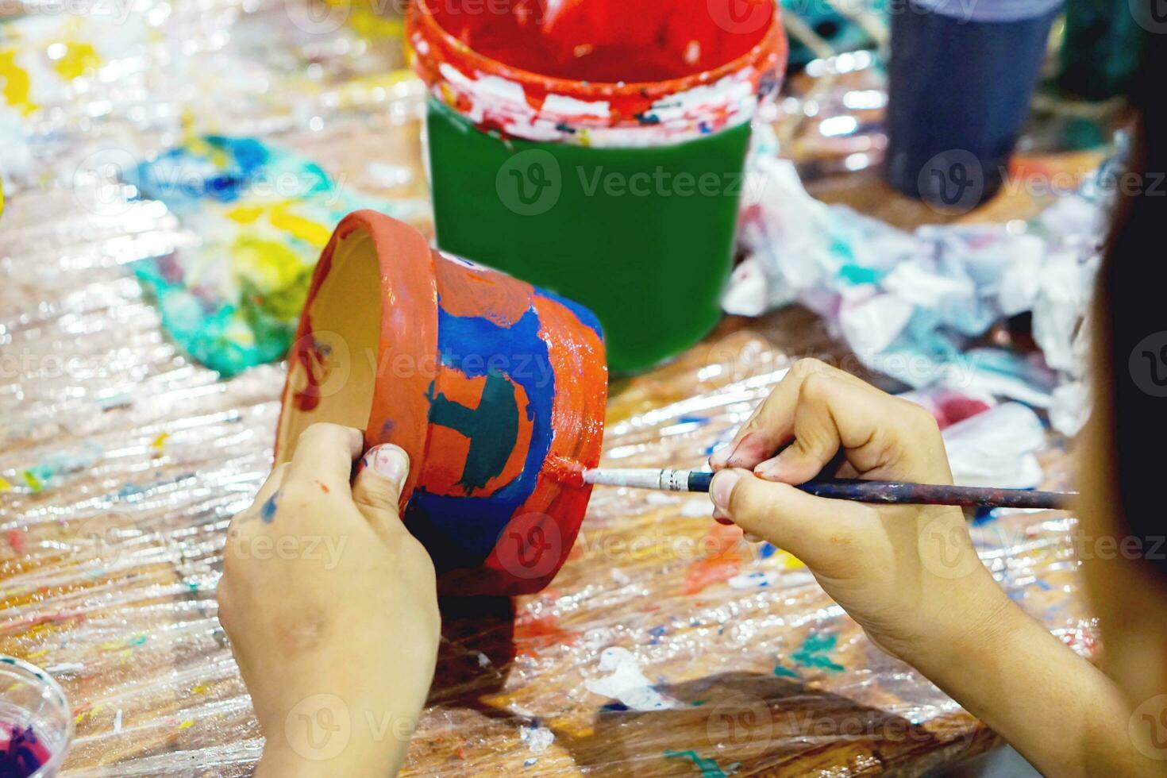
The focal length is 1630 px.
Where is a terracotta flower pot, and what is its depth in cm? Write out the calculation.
Pixel: (454, 397)
Edges: (335, 233), (566, 554)
Span in the image = √((566 − 335)² + (554 − 233)²) = 395 px
Actual span ≈ 13.1 cm
Distance from the camera = focal length × actual span ÷ span in the image = 1630 × 13.1 ÷ 395 = 54.1 cm
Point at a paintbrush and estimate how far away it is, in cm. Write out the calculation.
Pixel: (845, 489)
Edges: (575, 475), (1072, 499)
Span in the image = √((1072 − 575)² + (499 − 475)²) = 498 px
Actual span ≈ 14.7 cm
Distance from the camera = focal length × actual span ÷ span in the image = 1630 × 14.7 ÷ 498 = 48.1 cm
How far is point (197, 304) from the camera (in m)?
0.682
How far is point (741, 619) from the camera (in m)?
0.586
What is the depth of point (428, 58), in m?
0.617
